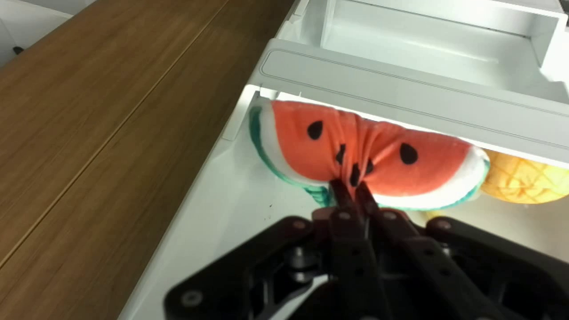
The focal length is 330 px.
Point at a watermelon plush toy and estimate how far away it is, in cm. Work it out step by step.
Position in the image: (421, 169)
Opposite edges: (251, 138), (474, 192)
Size in the image = √((474 - 251)² + (192 - 138)²) = 229 px
Actual size ≈ 11.2 cm
Distance = focal length × actual size / size in the image = 330 × 11.2 / 229 = 16.1 cm
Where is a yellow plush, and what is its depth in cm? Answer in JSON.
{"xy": [524, 181], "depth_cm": 30.7}
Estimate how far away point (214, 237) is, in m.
0.388
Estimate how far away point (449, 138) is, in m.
0.168
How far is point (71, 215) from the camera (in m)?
0.546
